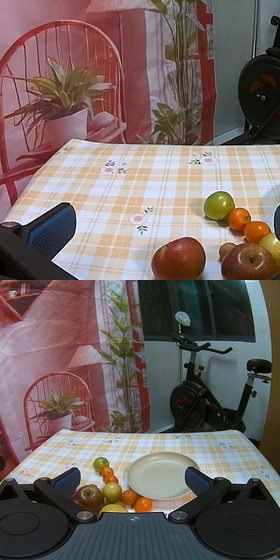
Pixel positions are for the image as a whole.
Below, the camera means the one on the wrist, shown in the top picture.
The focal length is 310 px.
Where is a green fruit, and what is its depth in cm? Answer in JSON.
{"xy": [218, 206], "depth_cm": 45.7}
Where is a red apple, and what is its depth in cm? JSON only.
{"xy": [179, 262], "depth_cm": 33.8}
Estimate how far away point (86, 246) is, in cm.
42.6
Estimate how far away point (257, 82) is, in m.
1.629
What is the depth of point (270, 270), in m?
0.321
